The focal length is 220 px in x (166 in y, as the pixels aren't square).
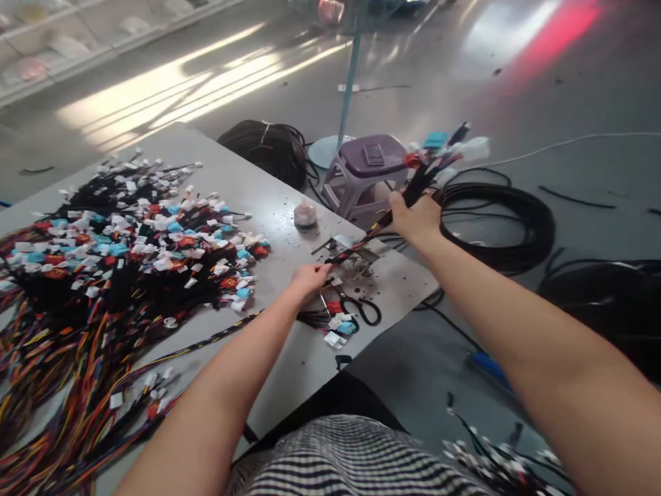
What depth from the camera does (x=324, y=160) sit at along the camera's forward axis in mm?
1561

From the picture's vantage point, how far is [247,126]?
139.6 cm

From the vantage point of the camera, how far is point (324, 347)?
0.496m

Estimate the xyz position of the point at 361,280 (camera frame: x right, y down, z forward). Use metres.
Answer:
(0.075, 0.109, 0.576)

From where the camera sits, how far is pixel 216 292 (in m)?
0.513

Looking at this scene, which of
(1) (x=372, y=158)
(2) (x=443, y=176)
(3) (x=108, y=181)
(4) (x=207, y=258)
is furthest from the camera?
(1) (x=372, y=158)

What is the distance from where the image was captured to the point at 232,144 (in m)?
1.540

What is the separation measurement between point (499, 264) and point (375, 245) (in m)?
1.286

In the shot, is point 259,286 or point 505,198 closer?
point 259,286

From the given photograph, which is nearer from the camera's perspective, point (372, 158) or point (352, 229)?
point (352, 229)

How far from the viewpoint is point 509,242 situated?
5.018 ft

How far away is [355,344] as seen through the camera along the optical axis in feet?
1.681

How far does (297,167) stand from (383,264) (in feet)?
3.623

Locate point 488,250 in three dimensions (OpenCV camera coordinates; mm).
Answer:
(944, 19, 1548)

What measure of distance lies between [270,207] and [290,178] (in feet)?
2.937

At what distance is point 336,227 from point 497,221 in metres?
1.359

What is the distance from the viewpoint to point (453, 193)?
1.587 metres

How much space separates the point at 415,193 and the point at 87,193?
89.0cm

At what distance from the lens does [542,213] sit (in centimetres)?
158.8

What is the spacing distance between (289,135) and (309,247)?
3.952ft

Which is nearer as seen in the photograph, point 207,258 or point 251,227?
point 207,258

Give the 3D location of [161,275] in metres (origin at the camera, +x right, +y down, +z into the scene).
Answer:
(-0.390, 0.085, 0.438)

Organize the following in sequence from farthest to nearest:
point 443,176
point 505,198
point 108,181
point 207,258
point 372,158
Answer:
1. point 505,198
2. point 372,158
3. point 108,181
4. point 207,258
5. point 443,176
